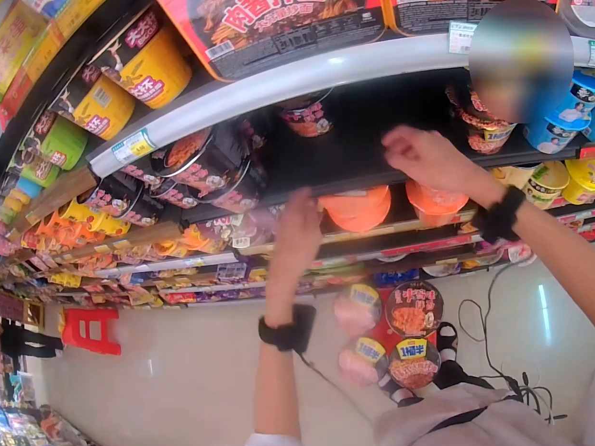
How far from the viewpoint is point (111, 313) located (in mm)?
2058

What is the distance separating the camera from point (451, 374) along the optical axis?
1.02 metres

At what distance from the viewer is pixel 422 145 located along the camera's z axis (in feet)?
1.10

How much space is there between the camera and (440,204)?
0.56m

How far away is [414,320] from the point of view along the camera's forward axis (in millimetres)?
646

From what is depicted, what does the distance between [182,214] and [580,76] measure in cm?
81.5

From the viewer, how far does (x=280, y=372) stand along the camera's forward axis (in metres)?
0.34

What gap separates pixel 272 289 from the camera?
356 mm

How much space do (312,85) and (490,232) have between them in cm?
26.9

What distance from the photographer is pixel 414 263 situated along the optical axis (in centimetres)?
110.1

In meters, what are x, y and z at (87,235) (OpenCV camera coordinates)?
(-0.664, 0.033, 0.740)

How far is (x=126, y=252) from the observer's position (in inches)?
35.52

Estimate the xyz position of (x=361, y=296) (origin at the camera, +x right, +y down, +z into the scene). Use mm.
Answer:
(176, 209, 801)

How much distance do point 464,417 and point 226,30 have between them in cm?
66.2

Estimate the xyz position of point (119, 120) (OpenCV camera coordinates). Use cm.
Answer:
(-29.5, -16.1, 39.1)
